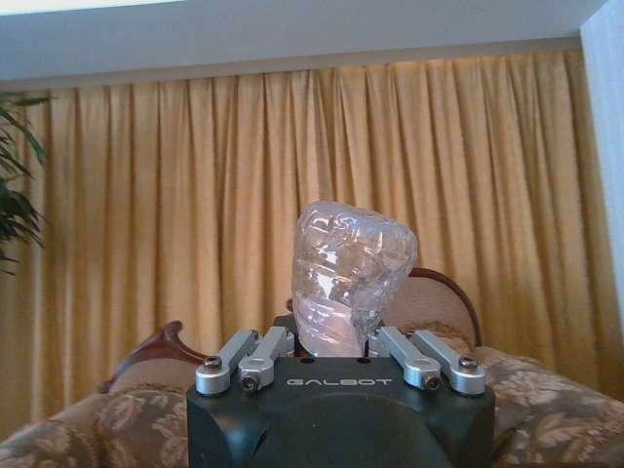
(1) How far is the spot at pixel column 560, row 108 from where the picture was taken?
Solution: Approx. 2.319 m.
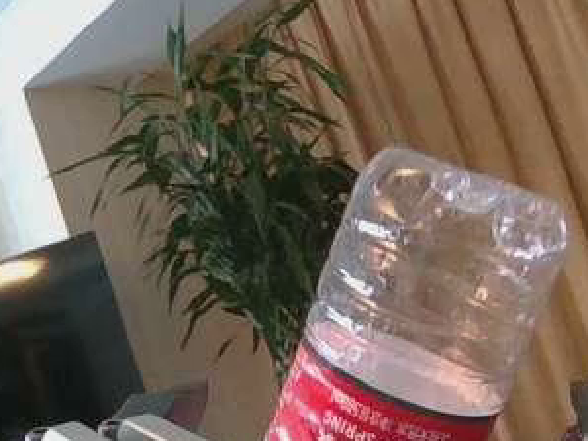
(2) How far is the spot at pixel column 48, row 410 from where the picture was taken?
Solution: Approx. 2.431 m.
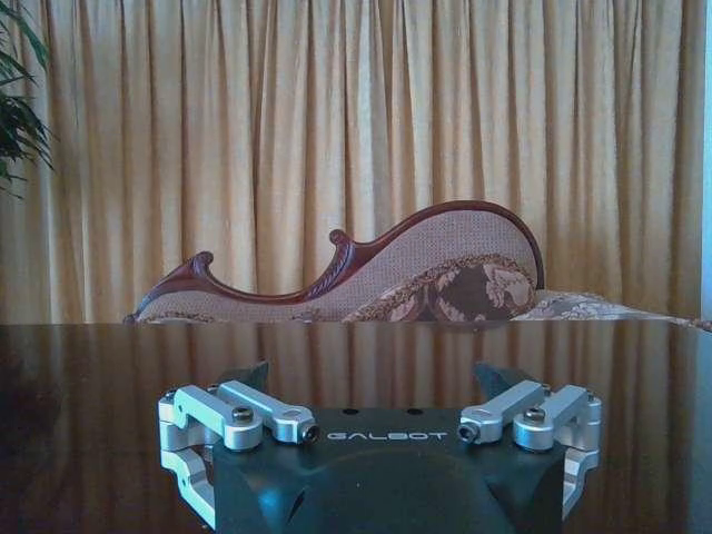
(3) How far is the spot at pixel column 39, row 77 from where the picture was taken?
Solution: Approx. 2.279 m.
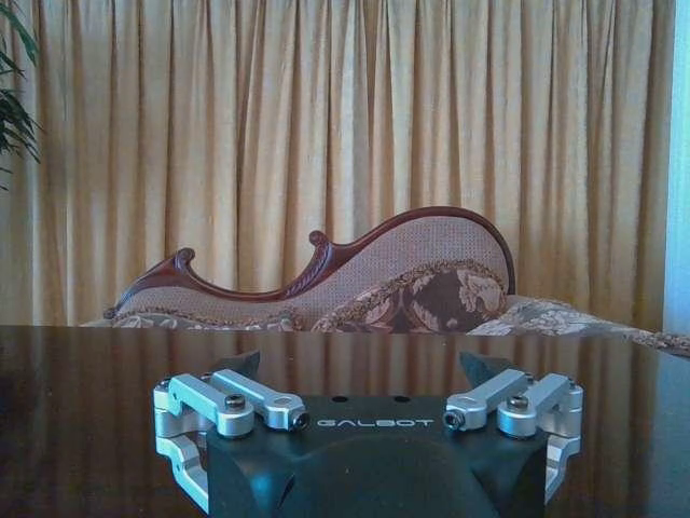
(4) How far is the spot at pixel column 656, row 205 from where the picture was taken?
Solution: Approx. 2.245 m.
